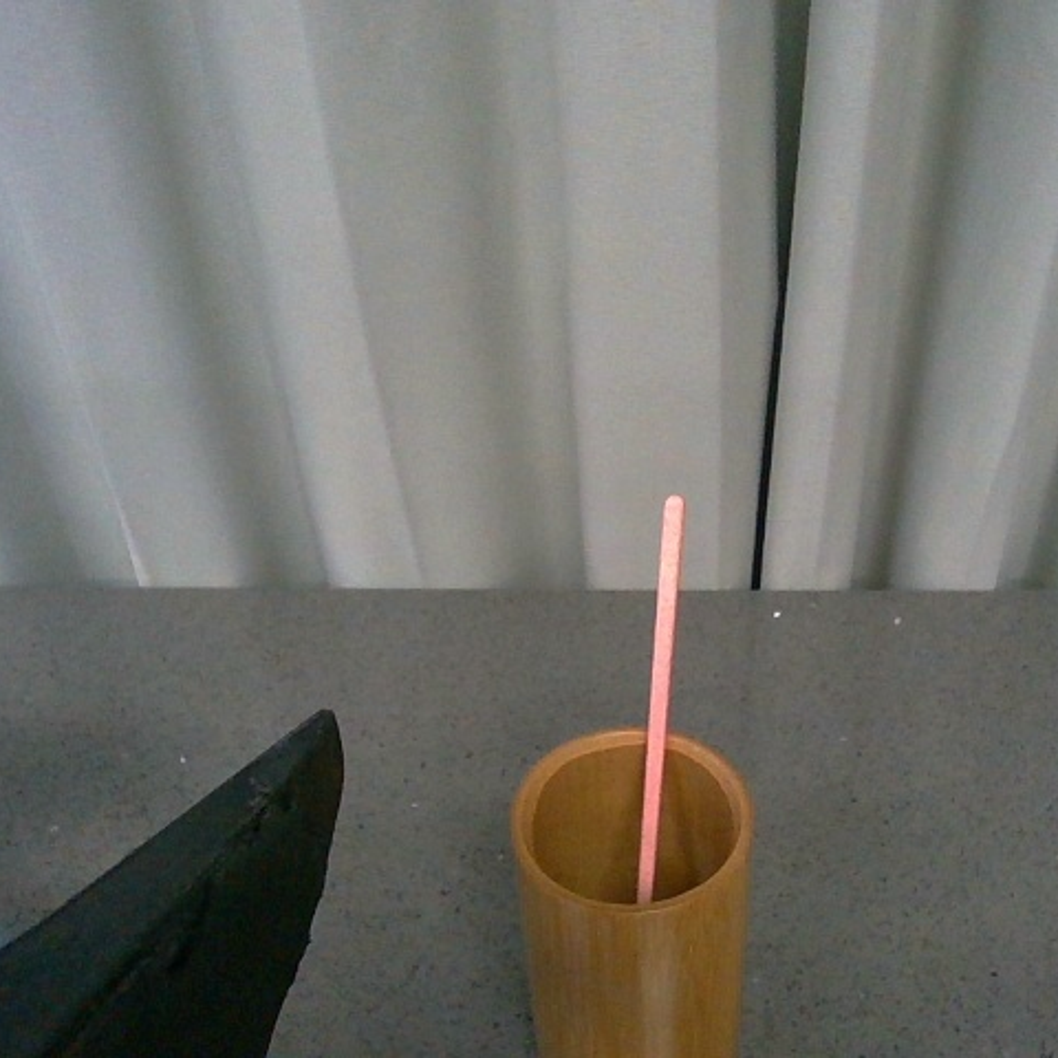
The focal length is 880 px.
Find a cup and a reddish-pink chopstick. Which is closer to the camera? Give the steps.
Cup: at (631, 979), depth ≈ 27.0 cm
Reddish-pink chopstick: at (671, 541), depth ≈ 31.0 cm
Compare the depths: 27.0 < 31.0
Answer: cup
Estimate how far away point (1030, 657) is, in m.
0.574
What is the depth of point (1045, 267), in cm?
51.7
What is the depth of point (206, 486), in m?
0.635
